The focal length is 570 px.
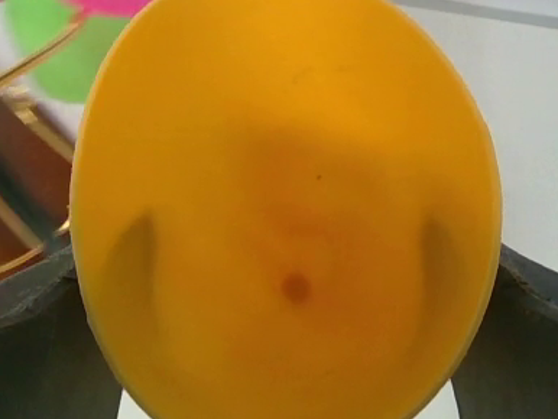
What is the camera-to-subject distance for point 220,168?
0.13 meters

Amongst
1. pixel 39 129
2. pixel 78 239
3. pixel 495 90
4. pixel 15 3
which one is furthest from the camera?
pixel 495 90

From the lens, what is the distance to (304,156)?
136mm

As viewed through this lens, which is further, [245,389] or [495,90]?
[495,90]

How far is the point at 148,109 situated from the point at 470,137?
0.06 metres

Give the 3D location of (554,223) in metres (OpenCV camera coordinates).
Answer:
(0.237, 0.012, 0.480)

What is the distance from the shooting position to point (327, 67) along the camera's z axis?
0.12m

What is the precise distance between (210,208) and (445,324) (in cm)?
5.8

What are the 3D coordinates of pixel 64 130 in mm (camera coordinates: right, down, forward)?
(-188, -70, 496)

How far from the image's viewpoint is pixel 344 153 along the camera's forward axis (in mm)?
132

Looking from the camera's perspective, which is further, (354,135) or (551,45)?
(551,45)

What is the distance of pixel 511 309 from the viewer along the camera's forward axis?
94 millimetres

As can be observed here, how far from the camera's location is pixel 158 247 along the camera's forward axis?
0.388ft

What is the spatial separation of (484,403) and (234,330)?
2.03 inches

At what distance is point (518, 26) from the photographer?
0.60m

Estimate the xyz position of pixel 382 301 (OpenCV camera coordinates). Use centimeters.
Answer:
(2.3, 2.0, 12.5)

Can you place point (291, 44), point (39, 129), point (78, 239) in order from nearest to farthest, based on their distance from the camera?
point (78, 239) < point (291, 44) < point (39, 129)

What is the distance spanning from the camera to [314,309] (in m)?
0.13

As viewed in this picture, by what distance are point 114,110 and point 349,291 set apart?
0.07 m

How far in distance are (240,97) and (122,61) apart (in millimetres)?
30

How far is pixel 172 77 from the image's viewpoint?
116 millimetres

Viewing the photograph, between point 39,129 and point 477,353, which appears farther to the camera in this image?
point 39,129

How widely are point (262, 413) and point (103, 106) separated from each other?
0.205ft
